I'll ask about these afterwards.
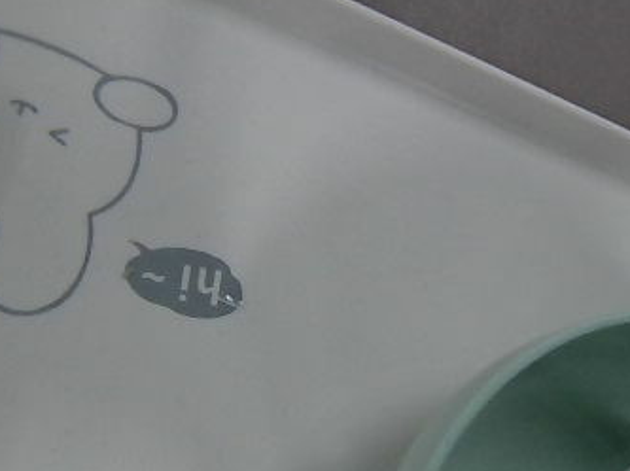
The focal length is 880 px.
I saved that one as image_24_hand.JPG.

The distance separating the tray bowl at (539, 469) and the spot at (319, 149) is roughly eleven centimetres.
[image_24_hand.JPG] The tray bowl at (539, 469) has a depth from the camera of twenty-three centimetres.
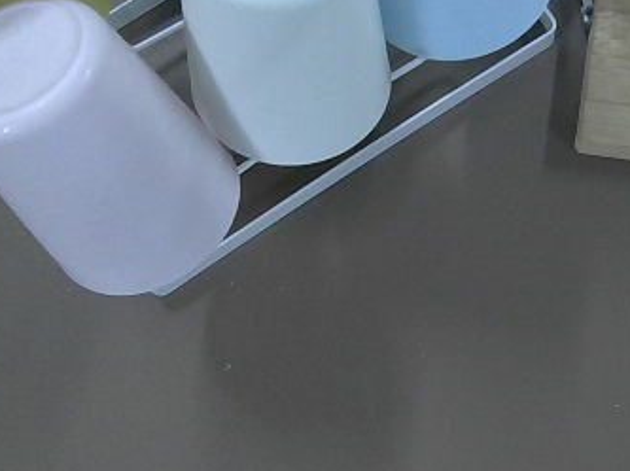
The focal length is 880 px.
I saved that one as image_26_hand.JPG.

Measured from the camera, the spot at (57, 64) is twenty-eight centimetres away.
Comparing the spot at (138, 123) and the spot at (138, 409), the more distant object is the spot at (138, 409).
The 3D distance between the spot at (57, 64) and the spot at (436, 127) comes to nineteen centimetres.
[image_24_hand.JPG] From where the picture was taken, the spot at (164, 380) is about twenty-two centimetres away.
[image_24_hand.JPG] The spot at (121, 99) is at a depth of twenty-two centimetres.
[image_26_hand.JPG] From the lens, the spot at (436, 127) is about forty-two centimetres away.
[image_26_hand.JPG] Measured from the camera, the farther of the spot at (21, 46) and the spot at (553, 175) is the spot at (553, 175).
